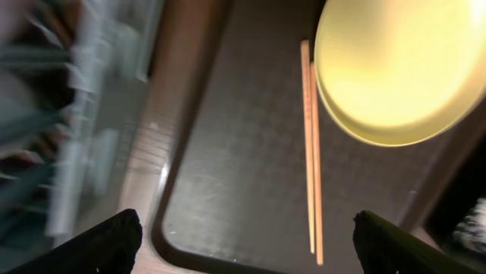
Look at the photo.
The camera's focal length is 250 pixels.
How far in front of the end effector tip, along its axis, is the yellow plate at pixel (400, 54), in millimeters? about 174 millimeters
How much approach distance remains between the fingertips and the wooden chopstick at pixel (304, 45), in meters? about 0.169 meters
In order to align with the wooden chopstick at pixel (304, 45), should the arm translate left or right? right
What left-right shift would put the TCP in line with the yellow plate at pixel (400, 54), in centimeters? right 14.9 centimeters
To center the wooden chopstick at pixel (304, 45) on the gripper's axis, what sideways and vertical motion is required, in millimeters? right 55 millimeters, up 48 millimeters
